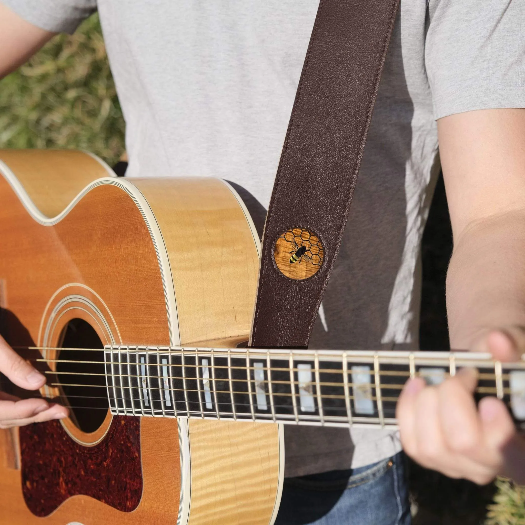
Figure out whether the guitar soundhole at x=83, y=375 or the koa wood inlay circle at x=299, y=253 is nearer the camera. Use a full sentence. Out of the koa wood inlay circle at x=299, y=253 and the guitar soundhole at x=83, y=375, closest to the camera is the koa wood inlay circle.
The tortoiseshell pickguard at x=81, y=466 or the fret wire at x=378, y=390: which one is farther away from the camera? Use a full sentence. In terms of distance to the camera, between the tortoiseshell pickguard at x=81, y=466 and the fret wire at x=378, y=390 the larger belongs to the tortoiseshell pickguard.
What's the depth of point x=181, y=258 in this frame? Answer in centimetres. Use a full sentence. Along the camera's viewing axis, point x=181, y=258 is 70.5 centimetres out.
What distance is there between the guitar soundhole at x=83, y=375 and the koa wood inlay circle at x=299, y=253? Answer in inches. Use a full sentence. Taking depth into account, the guitar soundhole at x=83, y=375 and the koa wood inlay circle at x=299, y=253 are 10.6 inches apart.
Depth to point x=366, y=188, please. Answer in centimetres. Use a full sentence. The z-distance from the camera to point x=366, y=188 is 73.4 centimetres.
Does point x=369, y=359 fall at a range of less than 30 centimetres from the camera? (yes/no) no
